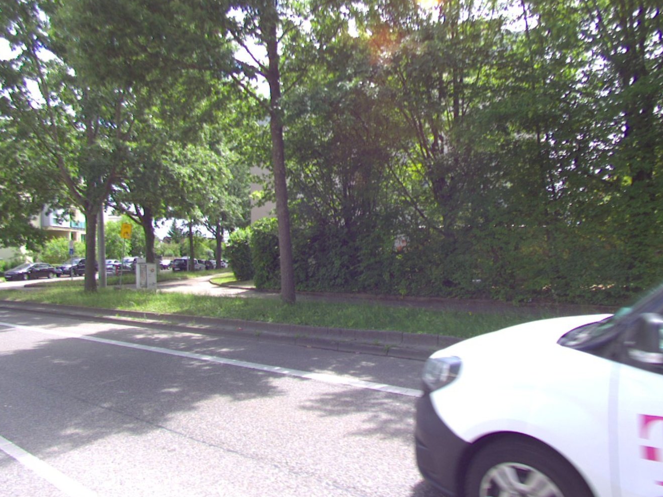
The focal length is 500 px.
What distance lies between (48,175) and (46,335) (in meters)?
9.64

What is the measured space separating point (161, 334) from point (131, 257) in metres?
69.9

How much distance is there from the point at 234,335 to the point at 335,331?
233 centimetres

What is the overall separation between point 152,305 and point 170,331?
3.79 meters

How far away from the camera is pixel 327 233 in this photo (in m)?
16.9

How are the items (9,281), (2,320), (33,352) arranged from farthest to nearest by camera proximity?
(9,281), (2,320), (33,352)

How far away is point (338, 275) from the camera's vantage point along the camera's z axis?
53.8ft

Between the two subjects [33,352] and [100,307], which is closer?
[33,352]

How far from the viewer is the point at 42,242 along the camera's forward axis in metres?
30.8

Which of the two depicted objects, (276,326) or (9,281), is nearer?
(276,326)

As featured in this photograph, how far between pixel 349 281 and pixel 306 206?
3.74 meters

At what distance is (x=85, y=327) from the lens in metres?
13.5

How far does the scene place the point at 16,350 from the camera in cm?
963

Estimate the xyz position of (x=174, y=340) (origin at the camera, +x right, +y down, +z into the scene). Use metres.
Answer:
(-3.26, 1.87, 10.40)

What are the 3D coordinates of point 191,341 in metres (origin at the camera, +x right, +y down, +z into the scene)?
(-2.88, 1.85, 10.27)

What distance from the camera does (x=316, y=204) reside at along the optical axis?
19.0 m

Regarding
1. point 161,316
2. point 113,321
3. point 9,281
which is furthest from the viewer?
point 9,281

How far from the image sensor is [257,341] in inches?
379

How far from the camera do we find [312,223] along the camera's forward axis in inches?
792

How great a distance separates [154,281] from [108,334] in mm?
8737

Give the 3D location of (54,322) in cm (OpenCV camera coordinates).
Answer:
(-825, 216, 1493)

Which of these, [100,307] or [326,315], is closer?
[326,315]

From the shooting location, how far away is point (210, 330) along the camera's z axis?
11.1 m
